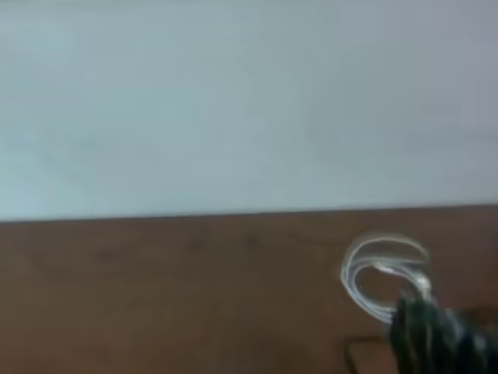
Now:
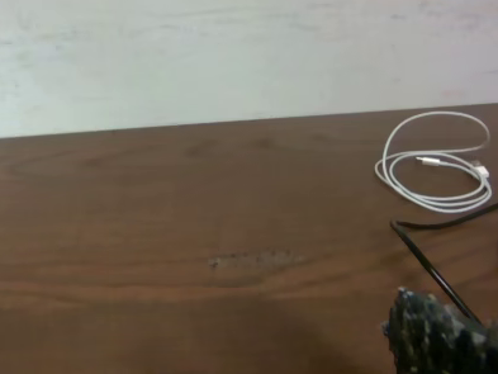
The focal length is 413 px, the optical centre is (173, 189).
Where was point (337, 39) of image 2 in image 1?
[313, 153]
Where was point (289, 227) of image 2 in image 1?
[265, 332]
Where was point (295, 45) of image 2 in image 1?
[278, 155]
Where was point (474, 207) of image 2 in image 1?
hidden
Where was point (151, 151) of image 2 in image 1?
[153, 243]
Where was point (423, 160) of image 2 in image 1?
[380, 269]
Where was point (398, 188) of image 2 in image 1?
[355, 296]
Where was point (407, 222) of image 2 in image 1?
[355, 336]
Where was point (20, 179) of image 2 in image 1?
[43, 267]
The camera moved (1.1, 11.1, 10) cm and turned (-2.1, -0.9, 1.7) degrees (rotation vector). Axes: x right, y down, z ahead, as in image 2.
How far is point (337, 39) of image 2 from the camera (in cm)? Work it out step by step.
Same point in image 1: (313, 153)
Lens distortion: small
With the camera's turn undone = (313, 153) rotated by (2.1, 0.9, -1.7) degrees = (319, 133)
Parallax in y = 133 - 39 = 94 px
Pixels from centre = 133 - 189 = -56 px
Depth = (focal length × move down - pixels from centre × move ahead) / parallax = (413 × 11.1 - (-56) × 10) / 94 = (4584.3 - (-560)) / 94 = 5144.3 / 94 = 54.7 cm
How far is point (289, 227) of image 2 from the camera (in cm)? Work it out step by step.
Same point in image 1: (265, 332)
Lens distortion: small
With the camera's turn undone = (265, 332) rotated by (2.1, 0.9, -1.7) degrees = (275, 313)
Parallax in y = 313 - 227 = 86 px
Pixels from centre = 313 - 189 = 124 px
Depth = (focal length × move down - pixels from centre × move ahead) / parallax = (413 × 11.1 - 124 × 10) / 86 = (4584.3 - 1240) / 86 = 3344.3 / 86 = 38.9 cm
